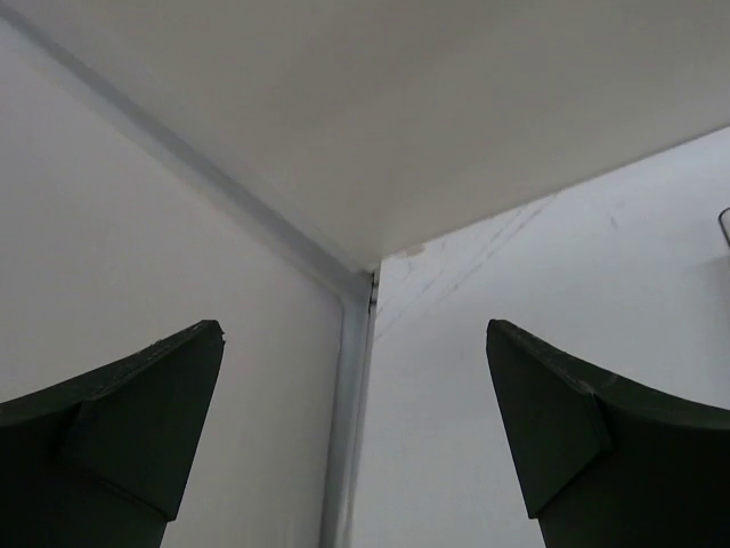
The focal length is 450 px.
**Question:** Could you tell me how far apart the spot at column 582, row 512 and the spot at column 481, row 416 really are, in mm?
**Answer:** about 357 millimetres

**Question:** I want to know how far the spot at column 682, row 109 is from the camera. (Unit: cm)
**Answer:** about 39.7 centimetres

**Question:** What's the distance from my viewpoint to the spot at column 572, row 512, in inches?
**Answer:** about 3.5 inches

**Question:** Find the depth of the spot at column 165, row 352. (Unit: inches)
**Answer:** about 4.4 inches

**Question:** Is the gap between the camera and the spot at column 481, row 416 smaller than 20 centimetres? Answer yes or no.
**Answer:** no

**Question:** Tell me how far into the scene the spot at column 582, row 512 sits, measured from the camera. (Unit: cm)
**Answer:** about 8.5 centimetres

